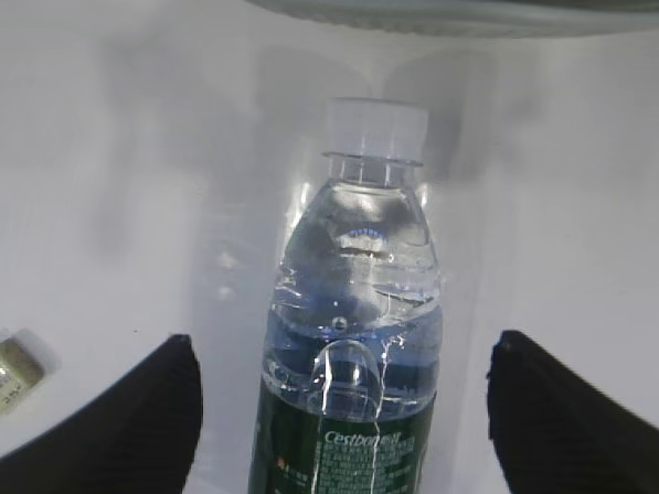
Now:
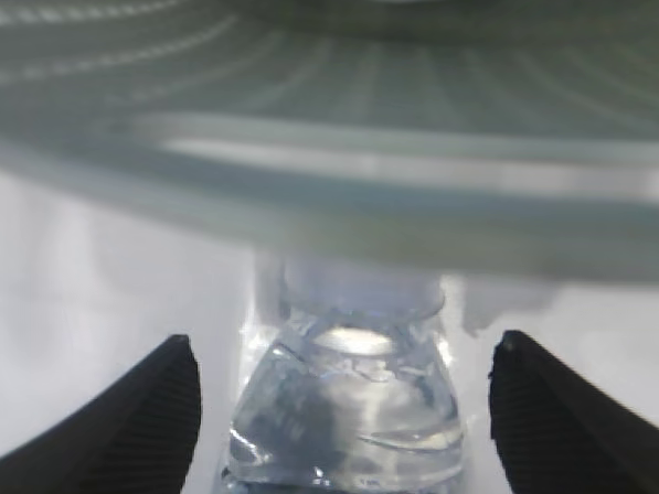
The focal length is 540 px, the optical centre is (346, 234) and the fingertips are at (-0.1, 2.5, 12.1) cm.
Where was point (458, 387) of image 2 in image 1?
[432, 233]
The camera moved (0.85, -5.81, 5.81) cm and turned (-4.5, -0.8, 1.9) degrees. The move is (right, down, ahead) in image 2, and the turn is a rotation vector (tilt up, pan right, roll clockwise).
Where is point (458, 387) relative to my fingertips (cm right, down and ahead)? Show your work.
Match in image 1: (432, 233)
Lens distortion: small
With the camera's turn undone = (432, 233) rotated by (4.5, 0.8, -1.9) degrees = (439, 187)
Shift in y = 187 - 387 = -200 px
Pixels from centre = 187 - 234 = -47 px
Depth = (focal length × move down - pixels from centre × move ahead) / shift = (540 × (-5.81) - (-47) × 5.81) / (-200) = (-3137.4 - (-273.07)) / (-200) = -2864.33 / (-200) = 14.3 cm
Right of the camera = (x - centre x) × depth / focal length = (458 - 346) × 14.3 / 540 = 3.0 cm
Down from the camera = (y - centre y) × depth / focal length = (387 - 234) × 14.3 / 540 = 4.1 cm
From the fingertips = (right, down, depth) - fingertips = (3.0, 4.1, 14.3) - (-0.1, 2.5, 12.1) = (3.1, 1.6, 2.2) cm
Would closing now pinch that exact spot? no
